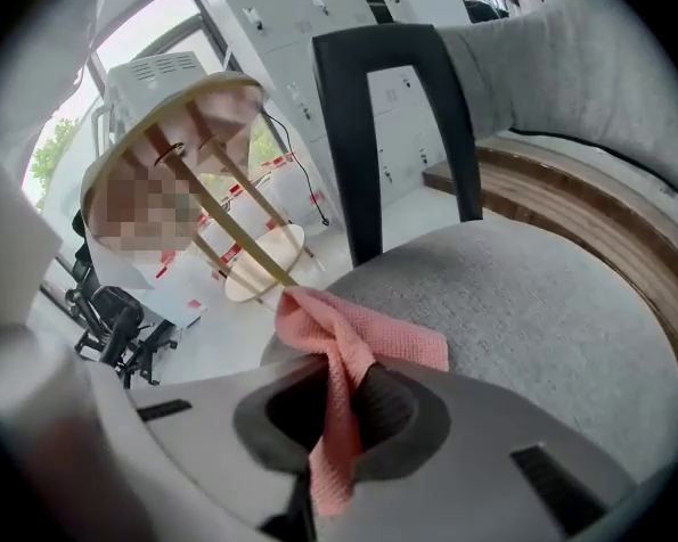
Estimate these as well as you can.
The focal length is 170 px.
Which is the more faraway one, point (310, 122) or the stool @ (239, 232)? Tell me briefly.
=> Point (310, 122) is the farther one.
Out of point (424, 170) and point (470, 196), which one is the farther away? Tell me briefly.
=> Point (424, 170) is further.
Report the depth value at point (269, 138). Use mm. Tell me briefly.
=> Looks like 1069 mm.
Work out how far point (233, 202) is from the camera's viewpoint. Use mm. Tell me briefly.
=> I'd say 954 mm.
